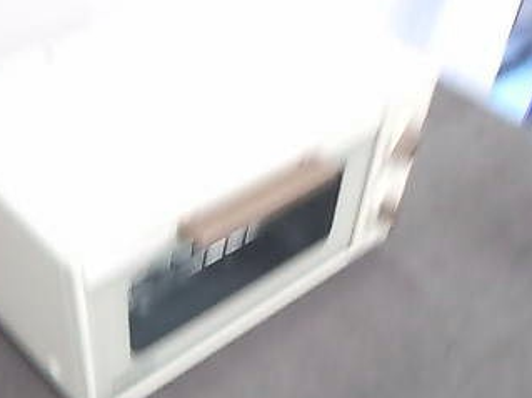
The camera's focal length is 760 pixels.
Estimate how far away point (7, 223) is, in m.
0.52
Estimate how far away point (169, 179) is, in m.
0.52
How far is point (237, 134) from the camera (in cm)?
56.3
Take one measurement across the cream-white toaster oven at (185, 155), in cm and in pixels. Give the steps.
Physical span ≈ 28.4 cm
Opposite edges: (104, 30), (282, 305)
Span in pixels = √((282 - 104)² + (305 - 30)²) = 328 px
